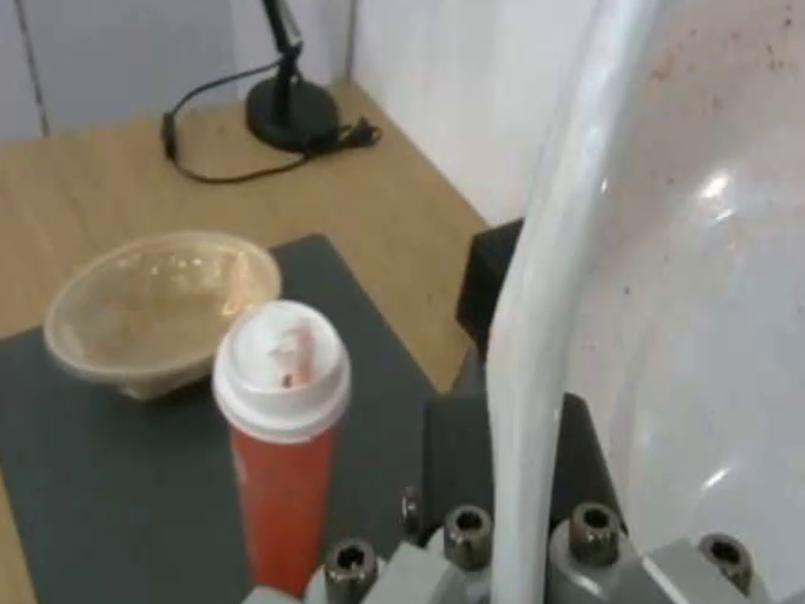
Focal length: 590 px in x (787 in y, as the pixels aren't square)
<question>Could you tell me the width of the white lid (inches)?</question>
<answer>My estimate is 3 in.</answer>
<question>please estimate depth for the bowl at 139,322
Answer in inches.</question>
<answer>The depth is 23 in.</answer>
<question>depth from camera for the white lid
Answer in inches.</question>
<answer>Its depth is about 14 in.</answer>
